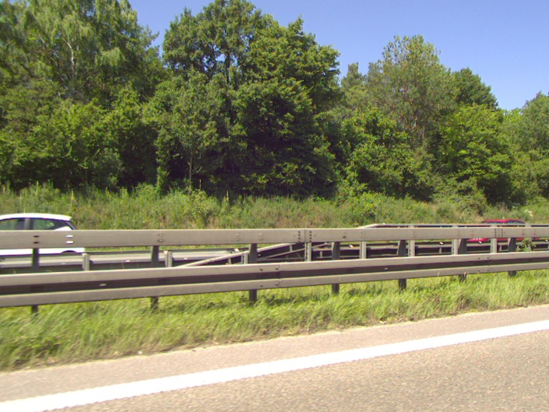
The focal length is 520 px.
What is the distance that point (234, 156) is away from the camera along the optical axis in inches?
1394

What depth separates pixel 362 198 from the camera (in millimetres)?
39215

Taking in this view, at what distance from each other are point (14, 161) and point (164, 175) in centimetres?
882

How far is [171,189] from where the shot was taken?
33.5 metres

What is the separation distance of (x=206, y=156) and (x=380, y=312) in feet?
92.4

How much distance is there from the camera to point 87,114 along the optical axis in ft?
108

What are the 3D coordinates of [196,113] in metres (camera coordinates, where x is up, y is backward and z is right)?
(5.52, -32.07, -4.86)

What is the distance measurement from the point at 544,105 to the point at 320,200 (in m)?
33.4

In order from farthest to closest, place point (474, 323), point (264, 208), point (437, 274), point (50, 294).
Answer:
point (264, 208) > point (437, 274) > point (474, 323) > point (50, 294)

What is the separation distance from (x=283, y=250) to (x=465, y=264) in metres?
3.21

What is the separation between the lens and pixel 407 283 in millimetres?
8382

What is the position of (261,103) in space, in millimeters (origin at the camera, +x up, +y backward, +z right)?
(6611, -34686, -857)

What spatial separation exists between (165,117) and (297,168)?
10.6 metres

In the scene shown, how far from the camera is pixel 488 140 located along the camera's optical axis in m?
48.9

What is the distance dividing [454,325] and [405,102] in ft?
132

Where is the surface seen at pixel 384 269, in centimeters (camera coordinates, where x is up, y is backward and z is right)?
(-87, -744, 156)

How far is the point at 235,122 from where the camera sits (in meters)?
34.6

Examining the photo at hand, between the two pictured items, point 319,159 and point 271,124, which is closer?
point 271,124

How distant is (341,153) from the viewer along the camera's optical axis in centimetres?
4196

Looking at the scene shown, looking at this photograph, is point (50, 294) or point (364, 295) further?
point (364, 295)

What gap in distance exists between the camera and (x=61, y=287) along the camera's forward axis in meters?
5.20

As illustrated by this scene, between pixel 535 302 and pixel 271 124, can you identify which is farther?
pixel 271 124

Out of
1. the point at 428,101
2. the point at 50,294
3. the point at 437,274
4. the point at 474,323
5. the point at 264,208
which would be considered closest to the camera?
the point at 50,294
